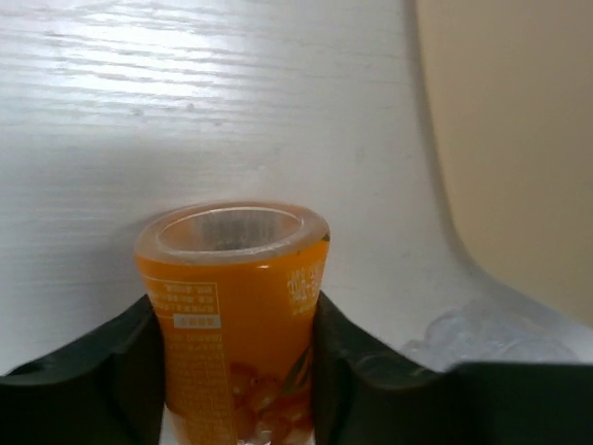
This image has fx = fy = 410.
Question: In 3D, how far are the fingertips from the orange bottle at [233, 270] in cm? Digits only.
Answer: 5.4

